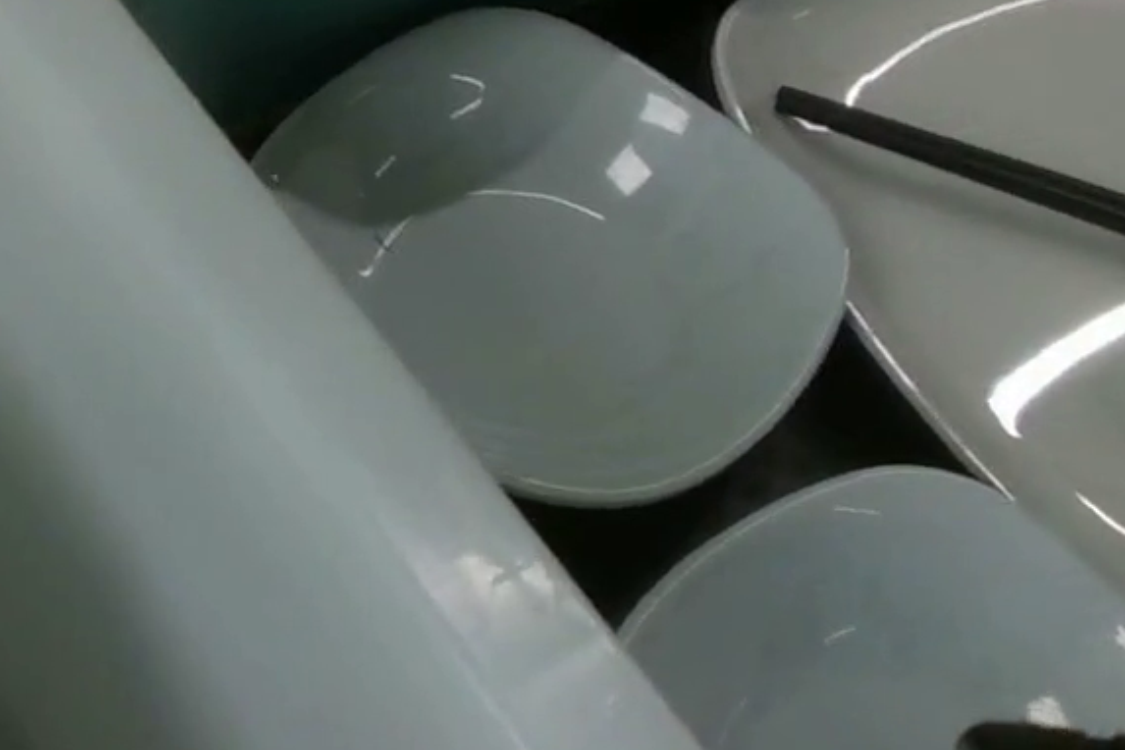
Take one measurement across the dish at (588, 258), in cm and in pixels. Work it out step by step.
Physical span ≈ 12.6 cm
Edge pixels: (412, 33), (745, 448)
Span in pixels = √((745 − 412)² + (448 − 33)²) = 532 px
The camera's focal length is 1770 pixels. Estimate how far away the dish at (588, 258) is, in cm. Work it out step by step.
Depth = focal length × physical span ÷ span in pixels = 1770 × 12.6 ÷ 532 = 41.9 cm
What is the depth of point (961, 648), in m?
0.37
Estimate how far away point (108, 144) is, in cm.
23.4
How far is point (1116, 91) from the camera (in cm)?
49.4
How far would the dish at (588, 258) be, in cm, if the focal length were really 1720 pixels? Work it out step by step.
Depth = focal length × physical span ÷ span in pixels = 1720 × 12.6 ÷ 532 = 40.7 cm
